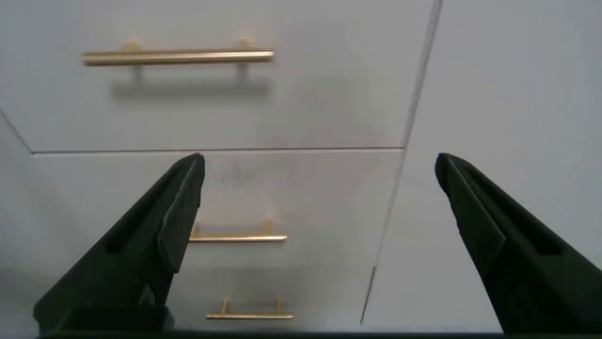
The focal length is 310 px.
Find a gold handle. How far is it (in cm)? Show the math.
Location: (130, 56)
Edges: (83, 54), (274, 54)
Size in the image = 274 − 83 = 191 px
Real size ≈ 14.2 cm
Depth = focal length × real size / size in the image = 310 × 14.2 / 191 = 23.0 cm
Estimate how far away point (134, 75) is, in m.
0.26
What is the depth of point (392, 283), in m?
0.52
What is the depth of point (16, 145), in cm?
31.3
